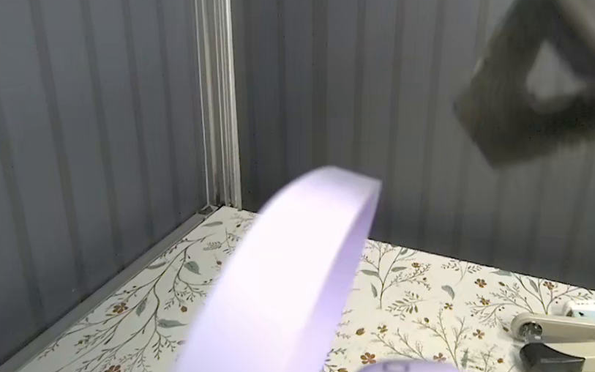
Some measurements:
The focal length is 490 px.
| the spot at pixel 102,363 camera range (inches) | 23.2 |
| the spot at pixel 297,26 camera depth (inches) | 28.7 |
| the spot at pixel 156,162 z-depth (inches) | 30.0 |
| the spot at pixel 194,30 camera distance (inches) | 30.3 |
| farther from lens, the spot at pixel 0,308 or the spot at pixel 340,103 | spot at pixel 340,103 |
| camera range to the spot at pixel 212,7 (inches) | 29.8 |
